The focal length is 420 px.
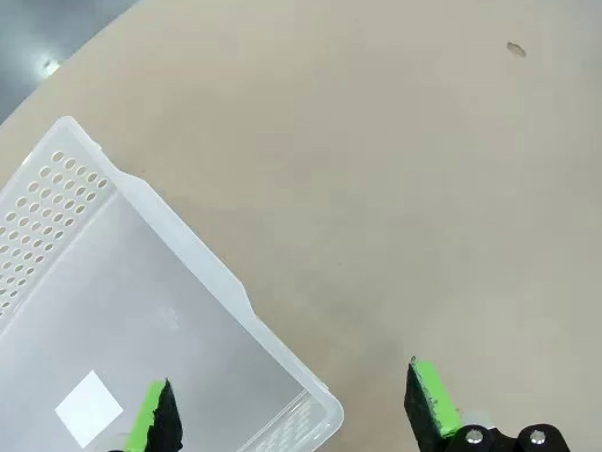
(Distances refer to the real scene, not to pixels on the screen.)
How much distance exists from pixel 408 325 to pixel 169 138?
0.637 feet

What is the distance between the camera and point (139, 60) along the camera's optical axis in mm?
286

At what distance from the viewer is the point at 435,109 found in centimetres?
25.6

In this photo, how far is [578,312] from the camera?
0.725ft

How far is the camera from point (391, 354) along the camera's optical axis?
22.9 centimetres

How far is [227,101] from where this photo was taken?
0.889 feet

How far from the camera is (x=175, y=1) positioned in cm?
29.4

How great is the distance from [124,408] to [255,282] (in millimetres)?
122

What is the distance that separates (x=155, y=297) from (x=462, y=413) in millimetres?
202

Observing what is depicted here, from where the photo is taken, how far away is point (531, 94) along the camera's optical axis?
0.25 m

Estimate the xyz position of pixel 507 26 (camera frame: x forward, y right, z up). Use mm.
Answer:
(264, 156, 151)

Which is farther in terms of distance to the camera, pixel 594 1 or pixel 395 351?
pixel 594 1

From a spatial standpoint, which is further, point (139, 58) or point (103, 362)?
point (139, 58)

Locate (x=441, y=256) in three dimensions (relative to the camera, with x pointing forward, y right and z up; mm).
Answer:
(237, 83, -17)

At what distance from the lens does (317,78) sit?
0.27m

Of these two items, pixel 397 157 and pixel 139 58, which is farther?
pixel 139 58
